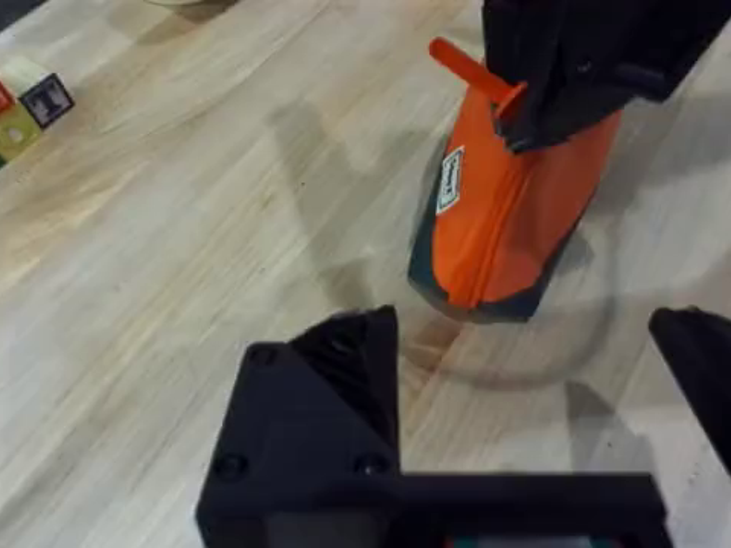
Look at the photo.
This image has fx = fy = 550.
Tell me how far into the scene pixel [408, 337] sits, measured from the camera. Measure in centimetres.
30.8 cm.
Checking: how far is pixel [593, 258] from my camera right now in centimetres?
33.0 cm.
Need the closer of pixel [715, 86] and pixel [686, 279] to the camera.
Pixel [686, 279].
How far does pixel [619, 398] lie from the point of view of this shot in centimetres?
28.9 cm.
